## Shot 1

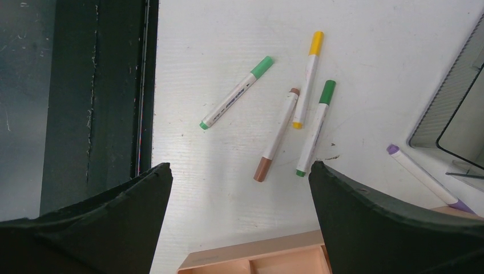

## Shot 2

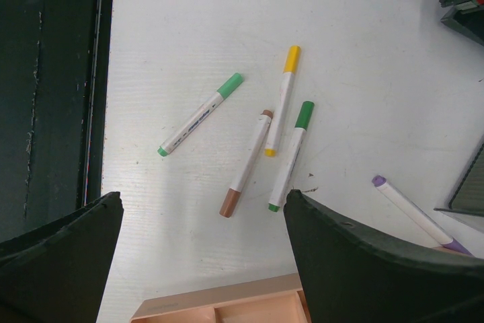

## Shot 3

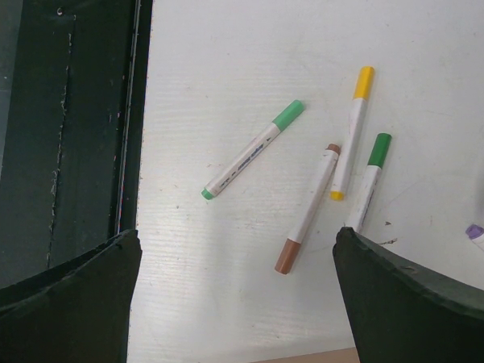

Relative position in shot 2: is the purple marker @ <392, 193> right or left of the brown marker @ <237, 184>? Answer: right
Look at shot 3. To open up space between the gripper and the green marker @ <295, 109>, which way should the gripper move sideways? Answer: left
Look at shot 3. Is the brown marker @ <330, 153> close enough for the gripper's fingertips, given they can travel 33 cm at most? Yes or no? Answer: yes
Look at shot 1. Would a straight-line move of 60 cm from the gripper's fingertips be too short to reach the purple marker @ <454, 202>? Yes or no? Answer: no
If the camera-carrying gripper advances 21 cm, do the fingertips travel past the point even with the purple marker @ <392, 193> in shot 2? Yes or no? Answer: yes
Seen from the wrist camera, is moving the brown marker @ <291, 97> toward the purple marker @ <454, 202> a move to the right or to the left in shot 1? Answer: right
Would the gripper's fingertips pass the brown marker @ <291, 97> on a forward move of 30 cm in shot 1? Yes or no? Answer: yes
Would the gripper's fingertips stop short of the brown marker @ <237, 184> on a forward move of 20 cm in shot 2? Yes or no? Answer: no
